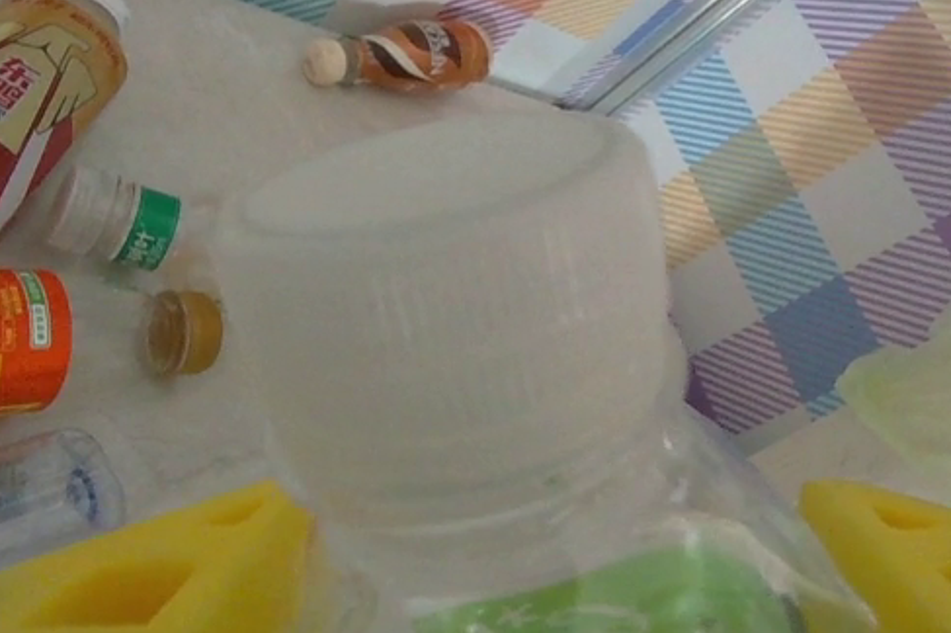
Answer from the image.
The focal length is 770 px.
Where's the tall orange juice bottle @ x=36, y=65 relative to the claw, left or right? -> Looks like left.
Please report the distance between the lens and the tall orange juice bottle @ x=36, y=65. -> 33.8 cm.
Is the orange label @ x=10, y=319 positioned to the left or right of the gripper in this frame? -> Easy: left.
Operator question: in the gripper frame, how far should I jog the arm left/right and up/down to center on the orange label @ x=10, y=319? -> You'd move 20.6 cm to the left and 8.2 cm down.
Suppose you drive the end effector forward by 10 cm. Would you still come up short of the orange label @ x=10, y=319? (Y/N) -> Y
